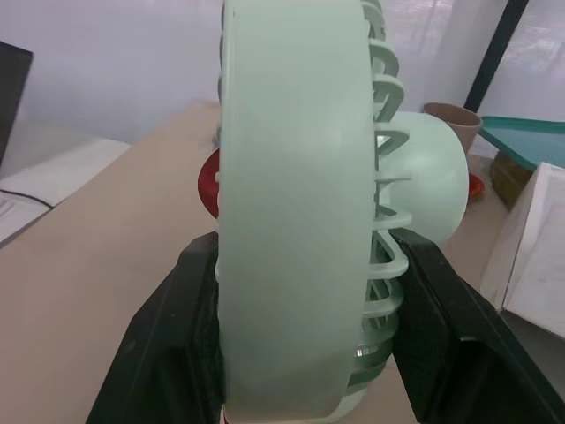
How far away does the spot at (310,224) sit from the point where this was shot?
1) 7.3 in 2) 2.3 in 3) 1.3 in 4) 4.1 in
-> 2
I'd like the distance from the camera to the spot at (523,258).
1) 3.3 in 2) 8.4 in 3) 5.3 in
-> 2
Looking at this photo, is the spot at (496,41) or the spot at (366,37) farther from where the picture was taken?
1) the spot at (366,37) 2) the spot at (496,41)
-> 2
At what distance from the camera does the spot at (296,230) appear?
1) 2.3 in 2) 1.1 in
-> 1
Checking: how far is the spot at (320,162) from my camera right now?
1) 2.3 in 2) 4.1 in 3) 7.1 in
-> 1
